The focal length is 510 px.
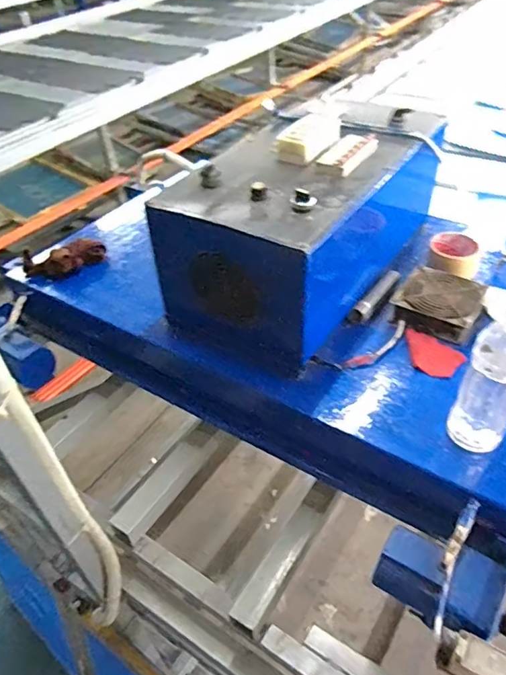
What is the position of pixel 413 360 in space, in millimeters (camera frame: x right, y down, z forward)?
(220, 33, 690)

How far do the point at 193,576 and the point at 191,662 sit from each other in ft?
1.73

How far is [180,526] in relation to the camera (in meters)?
1.45

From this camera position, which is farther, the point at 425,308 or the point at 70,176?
the point at 70,176

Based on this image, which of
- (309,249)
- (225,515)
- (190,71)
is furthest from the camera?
(190,71)

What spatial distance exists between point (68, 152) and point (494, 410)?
8.378 ft

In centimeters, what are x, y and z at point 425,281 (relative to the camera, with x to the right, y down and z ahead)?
(26.4, -8.4, 77.9)

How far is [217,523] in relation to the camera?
1.48 meters

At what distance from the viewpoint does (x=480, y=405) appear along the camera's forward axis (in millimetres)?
548

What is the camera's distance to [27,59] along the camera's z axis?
7.335ft

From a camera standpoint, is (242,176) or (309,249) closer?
(309,249)

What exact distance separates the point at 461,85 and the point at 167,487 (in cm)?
182.6

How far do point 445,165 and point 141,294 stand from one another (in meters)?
0.94

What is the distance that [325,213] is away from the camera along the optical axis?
632 mm

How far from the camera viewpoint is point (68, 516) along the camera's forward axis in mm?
595

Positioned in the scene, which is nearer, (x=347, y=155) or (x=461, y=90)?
(x=347, y=155)

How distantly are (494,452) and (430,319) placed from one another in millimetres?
217

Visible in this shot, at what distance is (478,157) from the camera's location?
1.38 meters

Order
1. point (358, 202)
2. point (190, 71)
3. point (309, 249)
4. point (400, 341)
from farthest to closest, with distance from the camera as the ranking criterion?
point (190, 71) > point (400, 341) > point (358, 202) > point (309, 249)

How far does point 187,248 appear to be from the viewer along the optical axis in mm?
668

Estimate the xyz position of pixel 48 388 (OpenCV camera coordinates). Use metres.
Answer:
(-0.486, 0.125, 1.203)

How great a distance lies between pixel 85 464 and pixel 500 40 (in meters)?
2.32

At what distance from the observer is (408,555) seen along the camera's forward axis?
534 millimetres
